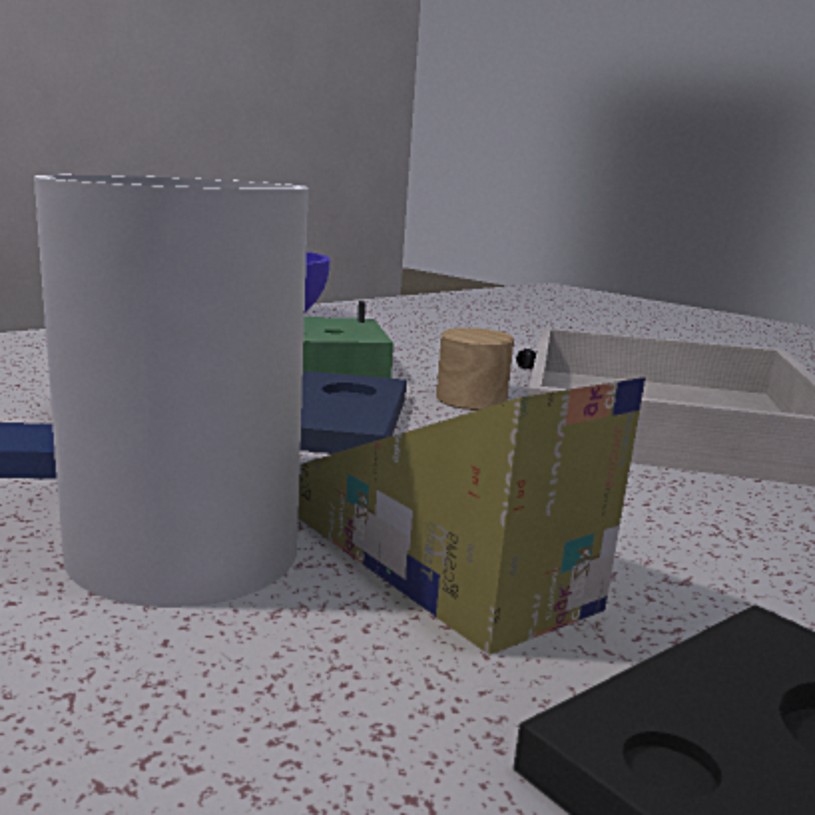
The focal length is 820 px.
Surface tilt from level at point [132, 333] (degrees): 90°
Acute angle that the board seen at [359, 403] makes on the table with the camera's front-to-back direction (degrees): 4°
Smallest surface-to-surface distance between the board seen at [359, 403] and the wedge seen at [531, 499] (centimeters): 0.8 cm
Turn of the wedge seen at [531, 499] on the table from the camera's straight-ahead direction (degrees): 39°
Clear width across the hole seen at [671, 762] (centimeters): 1.8 cm
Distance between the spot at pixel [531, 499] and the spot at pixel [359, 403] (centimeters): 18.9 cm
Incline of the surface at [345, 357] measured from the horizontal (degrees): 90°
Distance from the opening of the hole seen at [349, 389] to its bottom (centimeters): 0.5 cm
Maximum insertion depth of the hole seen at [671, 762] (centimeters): 0.4 cm
